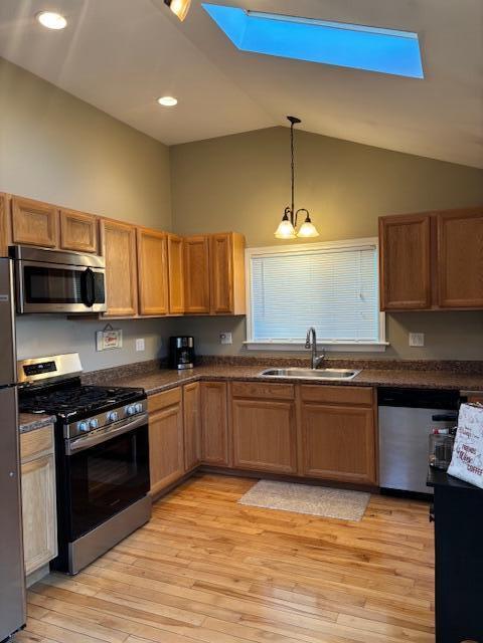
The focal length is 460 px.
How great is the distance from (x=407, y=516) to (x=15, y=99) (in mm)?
3769

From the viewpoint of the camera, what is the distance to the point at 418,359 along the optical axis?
3791 millimetres

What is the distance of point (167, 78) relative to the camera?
3191mm

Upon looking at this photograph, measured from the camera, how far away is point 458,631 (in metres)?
1.66

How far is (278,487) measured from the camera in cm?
369

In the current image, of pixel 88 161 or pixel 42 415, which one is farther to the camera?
pixel 88 161

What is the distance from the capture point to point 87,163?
141 inches

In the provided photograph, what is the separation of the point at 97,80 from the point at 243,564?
3257 millimetres

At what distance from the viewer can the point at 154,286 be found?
3.87 m

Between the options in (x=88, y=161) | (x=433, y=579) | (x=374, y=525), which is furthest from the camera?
(x=88, y=161)

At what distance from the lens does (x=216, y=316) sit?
14.9 ft

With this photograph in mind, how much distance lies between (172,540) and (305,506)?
981 mm

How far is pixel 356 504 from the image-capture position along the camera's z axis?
131 inches

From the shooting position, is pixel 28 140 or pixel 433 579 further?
pixel 28 140

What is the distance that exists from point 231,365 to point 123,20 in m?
2.88

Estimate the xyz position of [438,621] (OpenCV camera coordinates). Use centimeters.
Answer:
(71, 109, 168)

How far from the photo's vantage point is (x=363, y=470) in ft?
11.3

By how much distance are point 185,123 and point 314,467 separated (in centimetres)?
309

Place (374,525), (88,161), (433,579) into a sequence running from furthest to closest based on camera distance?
1. (88,161)
2. (374,525)
3. (433,579)

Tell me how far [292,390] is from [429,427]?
1.01 metres

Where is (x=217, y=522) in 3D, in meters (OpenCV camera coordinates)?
(-0.16, 1.36, 3.14)

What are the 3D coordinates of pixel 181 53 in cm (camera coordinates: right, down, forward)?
(-37, -165, 286)

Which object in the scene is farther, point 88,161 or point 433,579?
point 88,161
